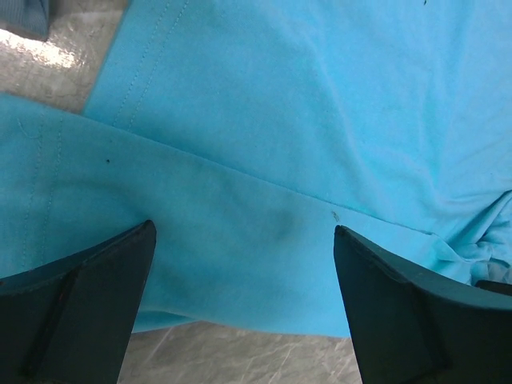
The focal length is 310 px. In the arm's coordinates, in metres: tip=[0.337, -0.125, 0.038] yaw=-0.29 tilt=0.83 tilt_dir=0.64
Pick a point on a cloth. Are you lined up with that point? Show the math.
Cloth: pixel (269, 123)
Spot straight below the gripper: (217, 215)
Gap right in the image ≈ 0.032 m
Gap up in the image ≈ 0.049 m
Image right, in the arm's axes = (cos(yaw), sin(yaw)) = (cos(-0.29), sin(-0.29)) = (0.958, -0.286)
Image up, in the arm's axes = (-sin(yaw), cos(yaw)) = (0.286, 0.958)
Move = gap right × image right + gap up × image up = 0.032 × (0.958, -0.286) + 0.049 × (0.286, 0.958) = (0.045, 0.038) m
Target = tip + move = (0.337, -0.125) + (0.045, 0.038) = (0.382, -0.087) m
Distance to move = √(0.045² + 0.038²) = 0.059 m
Lined up (within 0.02 m)? 0.059 ≥ 0.02, so no
